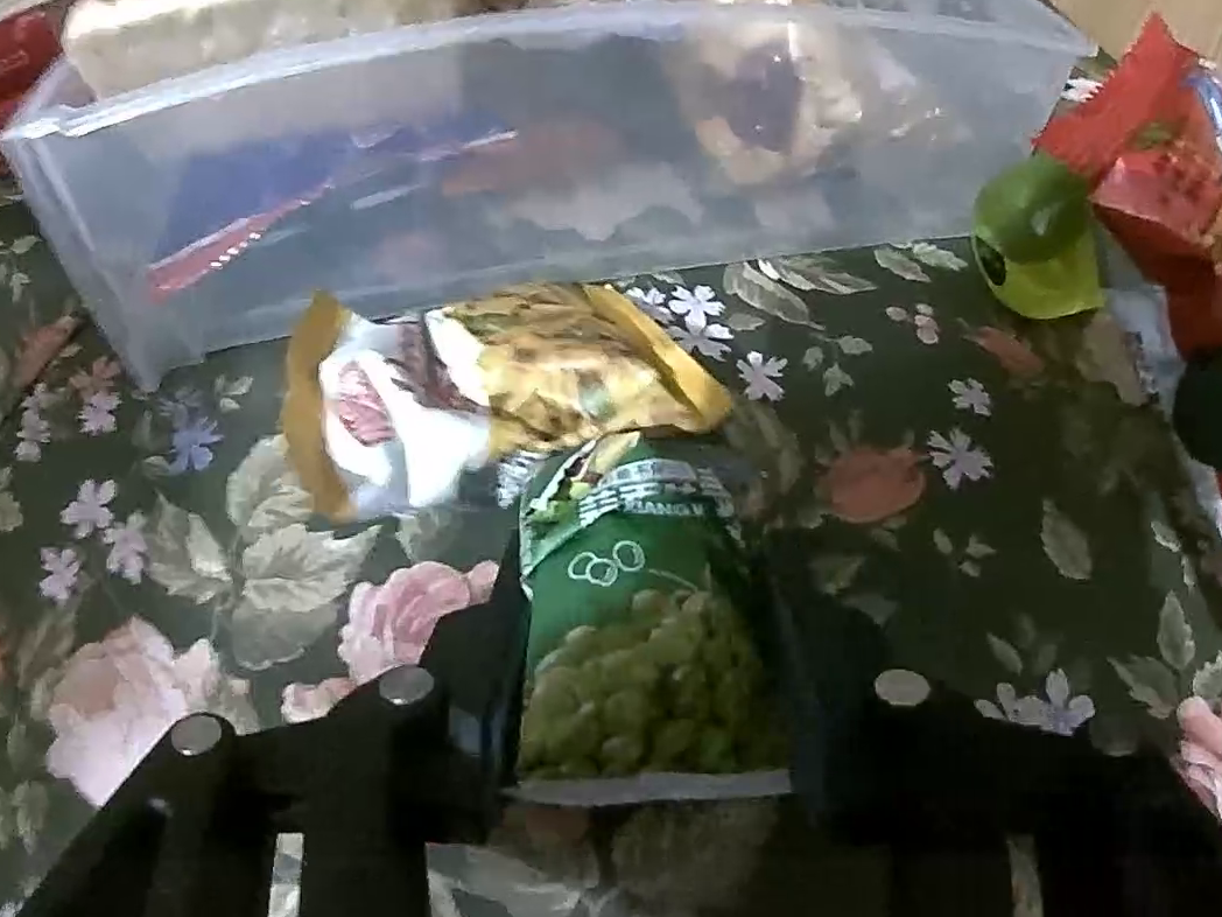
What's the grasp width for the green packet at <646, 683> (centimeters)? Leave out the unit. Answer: 2.9
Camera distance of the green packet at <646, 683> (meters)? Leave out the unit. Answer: 0.081
